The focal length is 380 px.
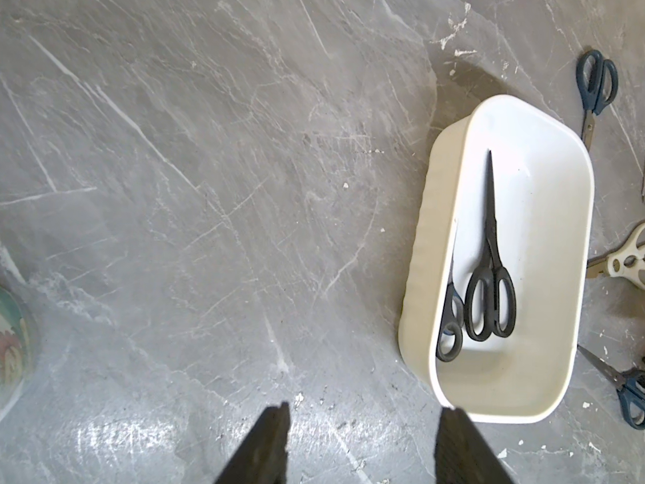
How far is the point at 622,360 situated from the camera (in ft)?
1.524

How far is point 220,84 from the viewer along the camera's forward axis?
276 mm

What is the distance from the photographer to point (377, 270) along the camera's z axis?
32.9 cm

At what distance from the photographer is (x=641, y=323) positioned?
1.568ft

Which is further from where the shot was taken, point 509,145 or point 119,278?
point 509,145

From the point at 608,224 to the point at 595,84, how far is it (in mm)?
163

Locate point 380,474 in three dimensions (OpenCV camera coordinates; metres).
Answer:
(0.051, 0.183, 0.336)

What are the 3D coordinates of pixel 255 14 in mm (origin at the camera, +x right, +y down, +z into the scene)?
(-49, -161, 283)

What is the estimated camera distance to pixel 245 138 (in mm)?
284

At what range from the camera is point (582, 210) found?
340mm

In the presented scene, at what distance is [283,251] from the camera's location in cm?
29.8

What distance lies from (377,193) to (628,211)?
379 mm

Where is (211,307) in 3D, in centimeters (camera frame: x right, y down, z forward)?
(-7.6, 4.2, 28.1)

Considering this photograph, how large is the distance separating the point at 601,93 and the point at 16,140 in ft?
1.838

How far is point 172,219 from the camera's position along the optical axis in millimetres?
269

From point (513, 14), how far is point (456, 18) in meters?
0.083

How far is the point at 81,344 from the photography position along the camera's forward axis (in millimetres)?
255

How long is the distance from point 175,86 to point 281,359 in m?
0.198

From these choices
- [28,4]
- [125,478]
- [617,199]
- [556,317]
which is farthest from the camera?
[617,199]

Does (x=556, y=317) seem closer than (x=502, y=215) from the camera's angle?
Yes

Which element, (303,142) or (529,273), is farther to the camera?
(529,273)

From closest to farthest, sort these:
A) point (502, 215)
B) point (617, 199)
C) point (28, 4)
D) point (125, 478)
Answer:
point (28, 4), point (125, 478), point (502, 215), point (617, 199)

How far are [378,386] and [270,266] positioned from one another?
0.449 feet
